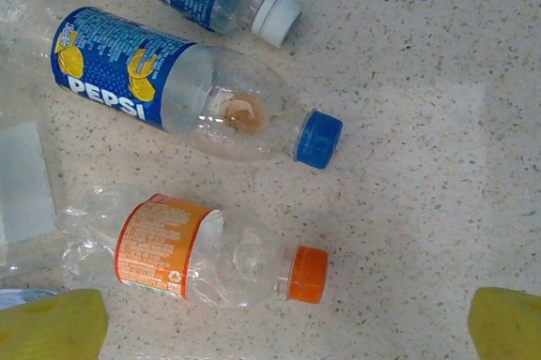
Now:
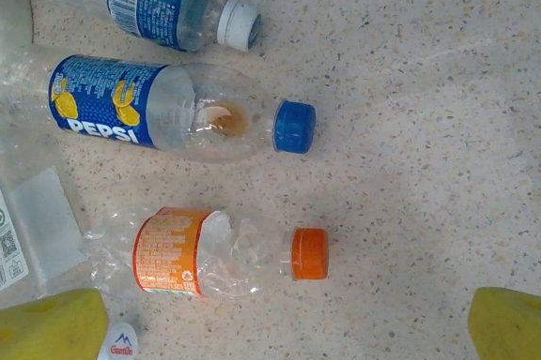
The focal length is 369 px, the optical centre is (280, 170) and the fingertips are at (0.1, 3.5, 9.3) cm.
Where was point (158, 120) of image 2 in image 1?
[174, 101]
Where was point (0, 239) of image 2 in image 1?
out of view
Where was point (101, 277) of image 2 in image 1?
[74, 257]
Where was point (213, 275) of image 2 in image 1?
[203, 280]
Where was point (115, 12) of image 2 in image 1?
out of view
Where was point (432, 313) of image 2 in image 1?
[414, 355]
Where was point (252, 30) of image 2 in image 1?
[291, 27]
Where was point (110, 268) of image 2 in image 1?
[85, 250]
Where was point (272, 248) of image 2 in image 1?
[271, 262]
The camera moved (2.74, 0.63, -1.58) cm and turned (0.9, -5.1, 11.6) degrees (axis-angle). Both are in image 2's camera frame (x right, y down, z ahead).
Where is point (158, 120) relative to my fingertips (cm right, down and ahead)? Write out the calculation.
Match in image 1: (174, 101)
Lens distortion: small
With the camera's turn undone = (174, 101) rotated by (-0.9, 5.1, -11.6) degrees = (198, 127)
Disparity in x = 198 − 158 = 40 px
Pixels from centre = 198 − 280 = -82 px
Depth = (focal length × move right − pixels from centre × move ahead) ÷ disparity = (369 × 2.74 − (-82) × (-1.58)) ÷ 40 = (1011.06 − 129.56) ÷ 40 = 881.5 ÷ 40 = 22.0 cm
Right of the camera = (x − centre x) × depth ÷ focal length = (158 − 280) × 22.0 ÷ 369 = -7.3 cm
Down from the camera = (y − centre y) × depth ÷ focal length = (120 − 170) × 22.0 ÷ 369 = -3.0 cm
From the fingertips = (right, down, depth) − fingertips = (-7.3, -3.0, 22.0) − (0.1, 3.5, 9.3) = (-7.4, -6.5, 12.7) cm
Between the fingers? no
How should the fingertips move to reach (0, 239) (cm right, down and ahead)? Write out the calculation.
Match in image 1: out of view, so can't triangulate
Estimated depth ≈ 25.8 cm
Right of the camera ≈ -19.9 cm
Down from the camera ≈ 4.9 cm
From the fingertips = (right, down, depth) − fingertips = (-19.9, 4.9, 25.8) − (0.1, 3.5, 9.3) = (-20.0, 1.4, 16.5) cm
Between the fingers? no
